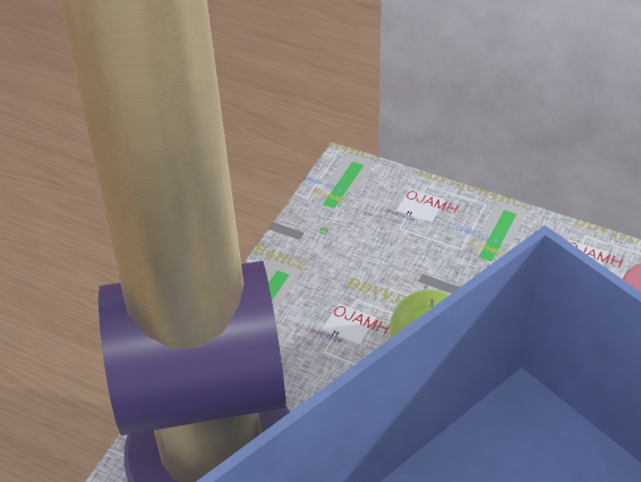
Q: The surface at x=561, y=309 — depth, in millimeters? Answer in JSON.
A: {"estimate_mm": 851}
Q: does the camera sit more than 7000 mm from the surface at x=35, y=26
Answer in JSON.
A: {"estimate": false}
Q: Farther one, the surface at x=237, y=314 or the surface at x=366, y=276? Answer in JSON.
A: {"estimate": "surface at x=366, y=276"}
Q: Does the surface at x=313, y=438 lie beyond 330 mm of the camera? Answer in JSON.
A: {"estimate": true}
